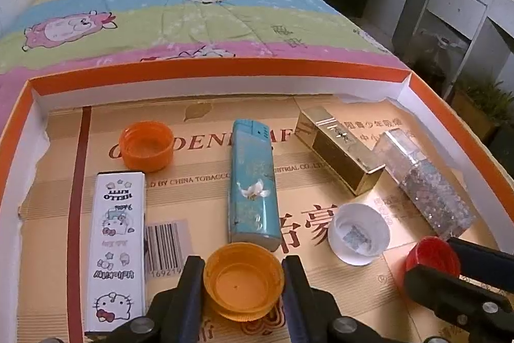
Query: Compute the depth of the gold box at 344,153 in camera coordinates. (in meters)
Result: 0.169
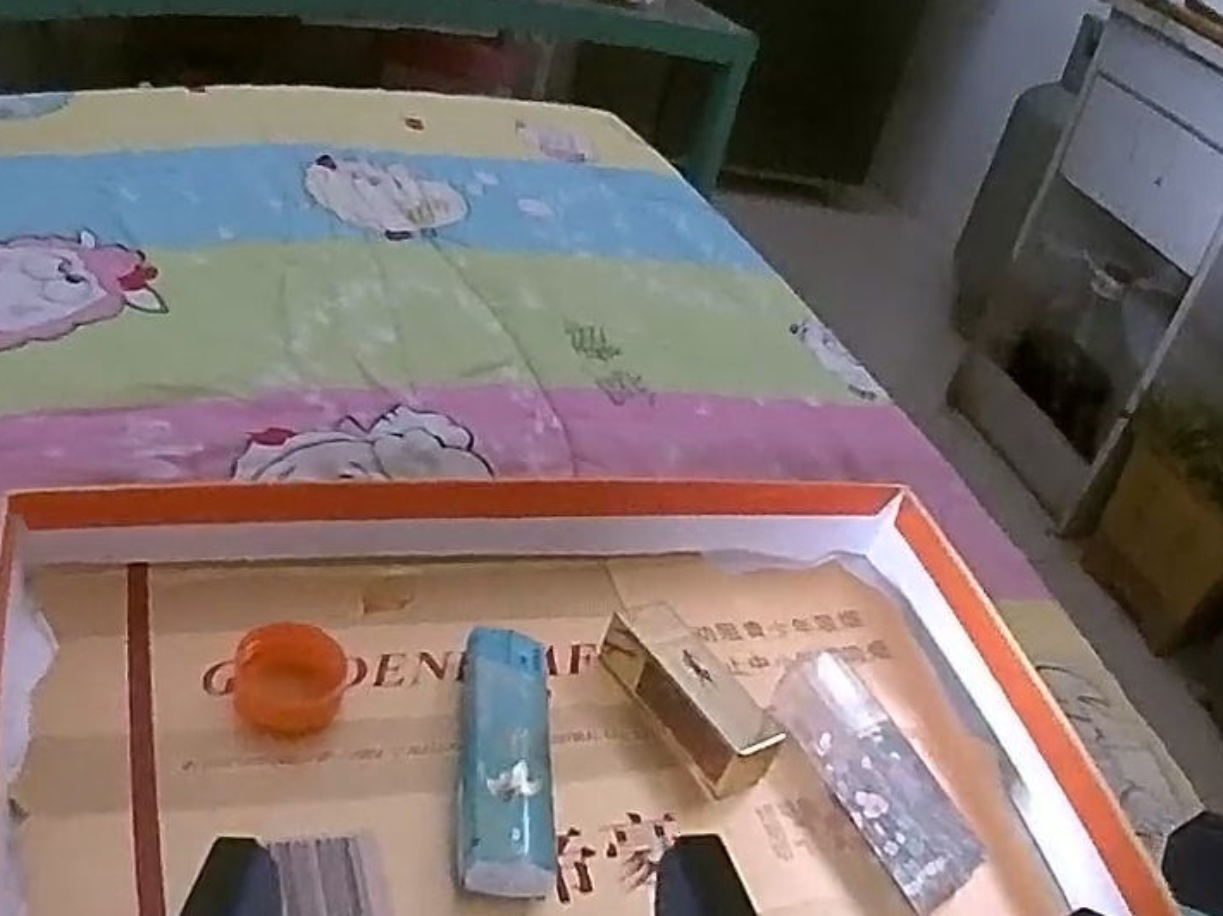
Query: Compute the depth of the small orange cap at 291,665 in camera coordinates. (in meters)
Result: 0.280
